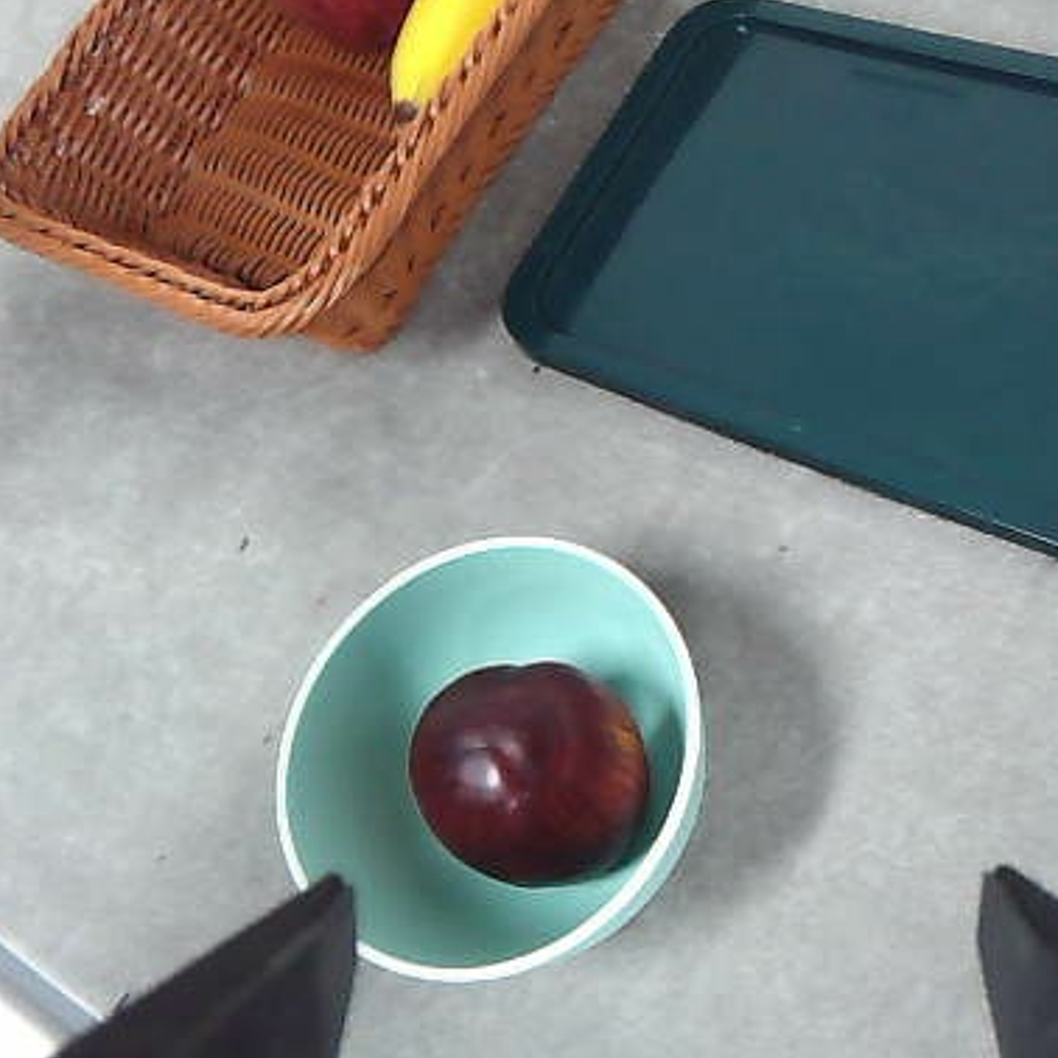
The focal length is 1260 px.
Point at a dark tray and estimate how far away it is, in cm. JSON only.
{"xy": [1056, 303], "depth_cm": 38.9}
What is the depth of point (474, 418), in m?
0.446
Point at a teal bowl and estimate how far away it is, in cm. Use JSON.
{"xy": [496, 600], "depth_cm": 38.8}
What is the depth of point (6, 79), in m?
0.608
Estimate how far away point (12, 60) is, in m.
0.614
